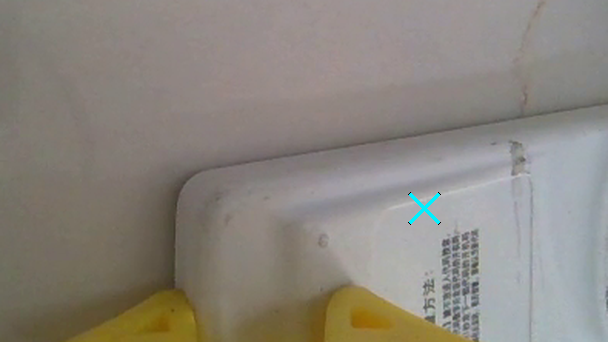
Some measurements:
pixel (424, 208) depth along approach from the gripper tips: 1.2cm.
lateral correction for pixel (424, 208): Right.
